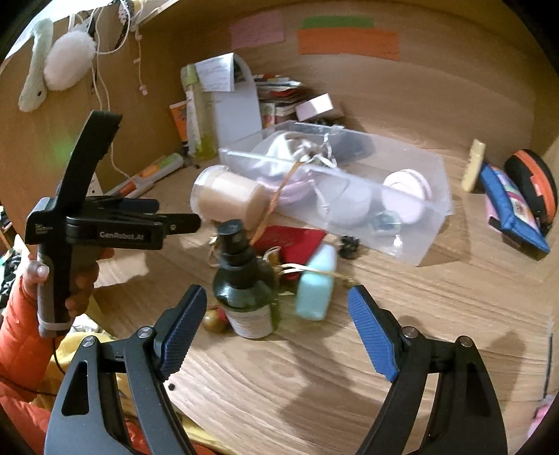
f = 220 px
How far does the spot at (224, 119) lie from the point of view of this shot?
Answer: Approximately 39.3 cm.
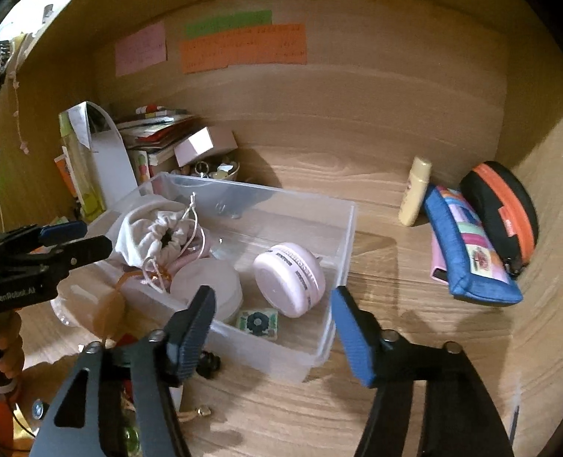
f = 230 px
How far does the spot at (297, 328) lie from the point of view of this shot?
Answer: Approximately 18.9 cm.
